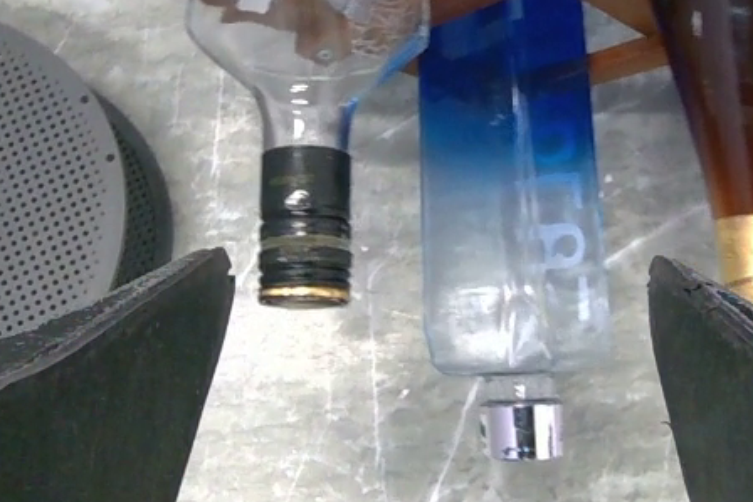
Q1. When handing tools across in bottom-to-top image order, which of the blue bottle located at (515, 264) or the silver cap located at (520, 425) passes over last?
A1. the blue bottle

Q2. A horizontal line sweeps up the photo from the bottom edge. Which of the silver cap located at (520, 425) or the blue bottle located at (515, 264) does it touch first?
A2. the silver cap

